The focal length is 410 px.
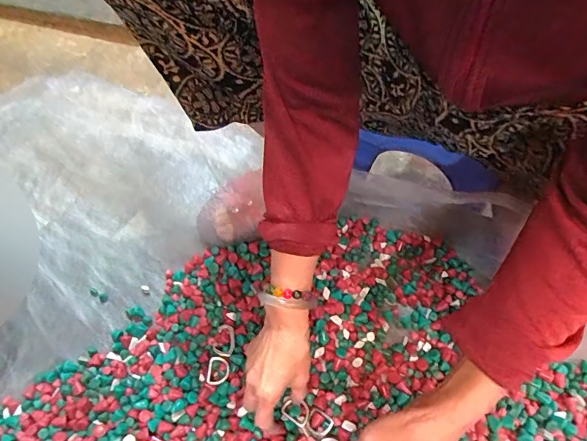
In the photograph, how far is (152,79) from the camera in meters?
0.95

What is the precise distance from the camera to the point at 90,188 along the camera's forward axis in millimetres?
614

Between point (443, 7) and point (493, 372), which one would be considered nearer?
point (443, 7)

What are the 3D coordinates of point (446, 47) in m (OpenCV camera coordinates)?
(0.102, -0.116, 0.274)

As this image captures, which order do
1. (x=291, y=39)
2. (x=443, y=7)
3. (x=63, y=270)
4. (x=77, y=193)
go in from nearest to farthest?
(x=443, y=7), (x=291, y=39), (x=63, y=270), (x=77, y=193)

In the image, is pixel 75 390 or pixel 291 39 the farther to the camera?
pixel 75 390

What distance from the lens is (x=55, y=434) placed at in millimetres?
472

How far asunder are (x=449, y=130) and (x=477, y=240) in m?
0.20

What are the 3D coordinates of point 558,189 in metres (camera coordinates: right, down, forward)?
(0.209, -0.024, 0.323)

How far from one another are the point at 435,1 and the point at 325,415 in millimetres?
428

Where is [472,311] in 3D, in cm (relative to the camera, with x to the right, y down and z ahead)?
(15.6, 7.9, 35.7)

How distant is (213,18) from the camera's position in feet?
1.06

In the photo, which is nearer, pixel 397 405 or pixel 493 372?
pixel 493 372

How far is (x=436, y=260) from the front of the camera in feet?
1.85

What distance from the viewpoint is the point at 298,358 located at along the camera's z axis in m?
0.43

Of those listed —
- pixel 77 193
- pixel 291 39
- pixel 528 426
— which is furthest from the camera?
pixel 77 193

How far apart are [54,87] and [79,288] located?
0.40 meters

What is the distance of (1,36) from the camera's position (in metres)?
1.11

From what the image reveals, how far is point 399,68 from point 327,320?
0.32 metres

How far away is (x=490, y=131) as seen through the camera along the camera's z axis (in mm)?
438

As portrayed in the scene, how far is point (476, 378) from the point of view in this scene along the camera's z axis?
32.0 cm

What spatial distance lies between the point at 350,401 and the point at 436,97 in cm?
35.7

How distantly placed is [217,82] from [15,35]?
1065 millimetres
